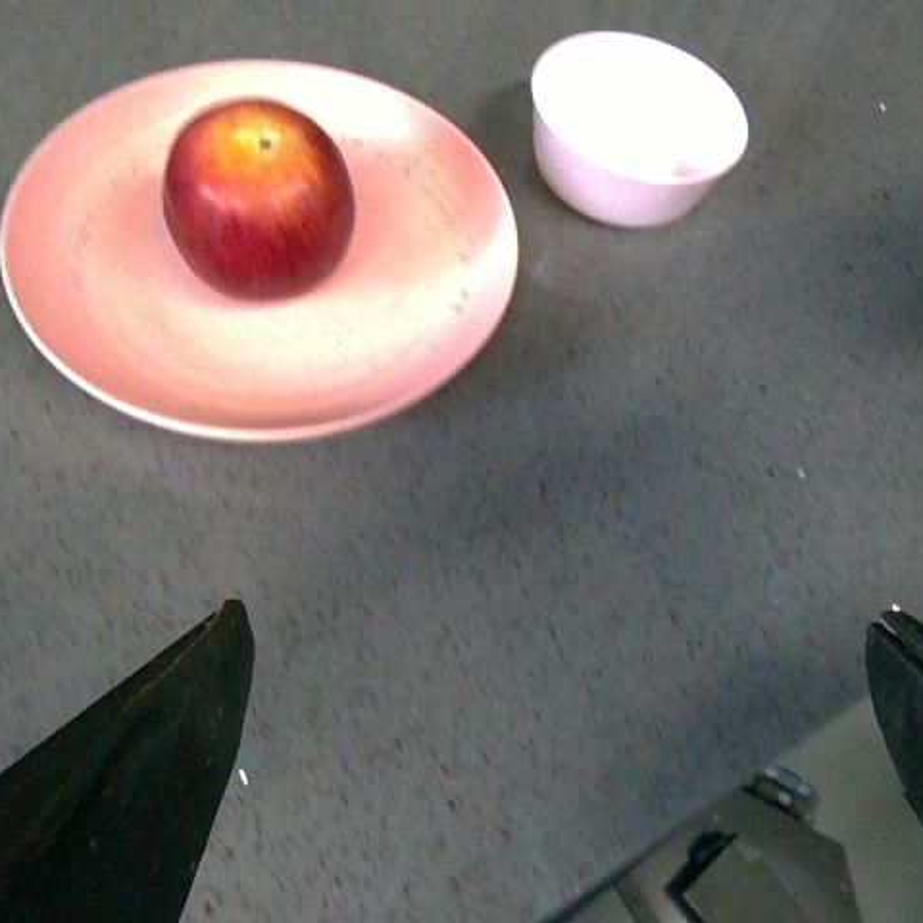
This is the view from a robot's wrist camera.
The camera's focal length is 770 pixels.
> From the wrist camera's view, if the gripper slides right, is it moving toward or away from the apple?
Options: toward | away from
away from
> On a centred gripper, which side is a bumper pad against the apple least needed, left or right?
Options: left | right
right
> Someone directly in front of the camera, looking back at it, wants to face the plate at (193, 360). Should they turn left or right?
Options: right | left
right
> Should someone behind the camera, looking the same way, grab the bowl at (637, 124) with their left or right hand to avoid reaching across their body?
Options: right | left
right
